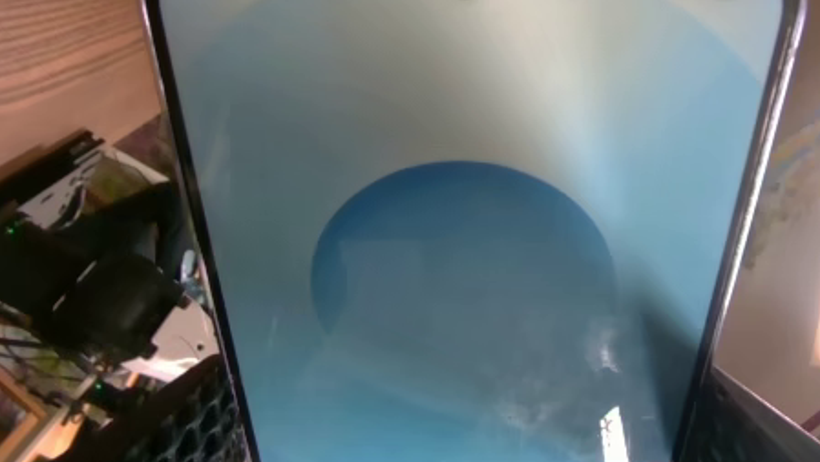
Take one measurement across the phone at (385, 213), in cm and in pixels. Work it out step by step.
Actual span ≈ 7.0 cm
Edge pixels: (190, 211), (748, 218)
Span in pixels = √((748 − 190)² + (218 − 211)²) = 558 px
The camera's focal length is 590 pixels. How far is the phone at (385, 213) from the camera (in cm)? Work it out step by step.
Depth = focal length × actual span ÷ span in pixels = 590 × 7.0 ÷ 558 = 7.4 cm
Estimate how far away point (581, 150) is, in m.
0.070
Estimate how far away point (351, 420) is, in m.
0.089
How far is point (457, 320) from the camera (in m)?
0.081
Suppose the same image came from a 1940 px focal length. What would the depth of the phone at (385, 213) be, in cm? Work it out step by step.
Depth = focal length × actual span ÷ span in pixels = 1940 × 7.0 ÷ 558 = 24.3 cm
